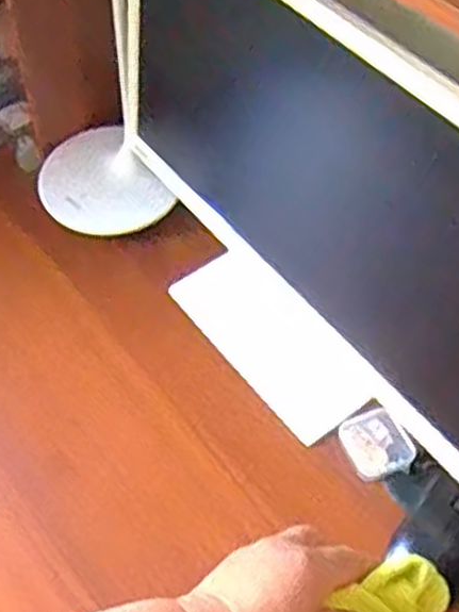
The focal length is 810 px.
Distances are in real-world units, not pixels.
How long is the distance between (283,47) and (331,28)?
0.23m

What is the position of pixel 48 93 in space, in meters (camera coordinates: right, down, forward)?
(-0.210, -0.247, 0.904)

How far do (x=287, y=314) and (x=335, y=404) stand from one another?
0.11 meters

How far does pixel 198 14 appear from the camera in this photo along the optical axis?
743 mm

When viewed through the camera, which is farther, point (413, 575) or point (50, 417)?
point (50, 417)

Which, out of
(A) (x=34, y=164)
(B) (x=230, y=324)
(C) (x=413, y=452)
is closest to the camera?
(C) (x=413, y=452)

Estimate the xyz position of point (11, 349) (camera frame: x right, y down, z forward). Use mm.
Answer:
(-234, 46, 858)

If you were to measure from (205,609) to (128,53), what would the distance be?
20.93 inches

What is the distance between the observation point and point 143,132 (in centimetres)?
84.7

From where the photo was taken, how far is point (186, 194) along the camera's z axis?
2.933 feet

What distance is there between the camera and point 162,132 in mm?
847

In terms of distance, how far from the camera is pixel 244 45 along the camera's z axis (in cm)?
76.9

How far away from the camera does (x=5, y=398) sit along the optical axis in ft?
2.74

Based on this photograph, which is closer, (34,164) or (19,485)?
(19,485)

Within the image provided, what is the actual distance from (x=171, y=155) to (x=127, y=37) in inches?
5.70

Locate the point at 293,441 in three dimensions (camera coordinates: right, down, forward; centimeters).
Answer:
(5.8, 12.4, 78.1)

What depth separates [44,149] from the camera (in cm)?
95.4

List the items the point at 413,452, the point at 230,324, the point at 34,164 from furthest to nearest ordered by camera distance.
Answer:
the point at 34,164
the point at 230,324
the point at 413,452

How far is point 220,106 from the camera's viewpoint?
81.8cm

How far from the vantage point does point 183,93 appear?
2.668 feet

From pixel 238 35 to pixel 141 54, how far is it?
0.323 ft

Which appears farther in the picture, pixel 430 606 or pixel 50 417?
pixel 50 417

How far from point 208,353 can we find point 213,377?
0.03 metres
